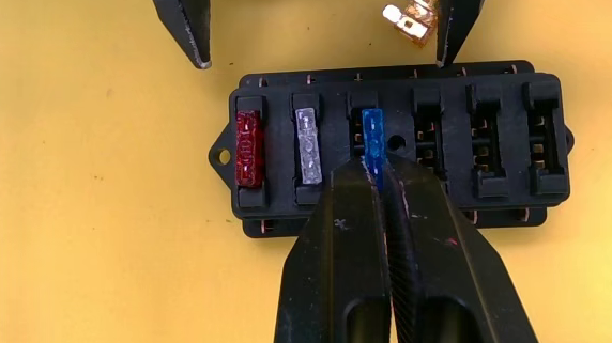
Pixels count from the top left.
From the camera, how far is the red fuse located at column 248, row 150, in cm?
The red fuse located at column 248, row 150 sits about 10.6 cm away.
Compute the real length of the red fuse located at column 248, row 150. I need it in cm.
My estimate is 1.9 cm.
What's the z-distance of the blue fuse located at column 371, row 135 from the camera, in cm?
That's 10.2 cm.
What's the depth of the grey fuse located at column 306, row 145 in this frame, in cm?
Roughly 10.7 cm from the viewpoint.
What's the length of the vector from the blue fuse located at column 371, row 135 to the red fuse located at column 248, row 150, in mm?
It's about 32 mm.
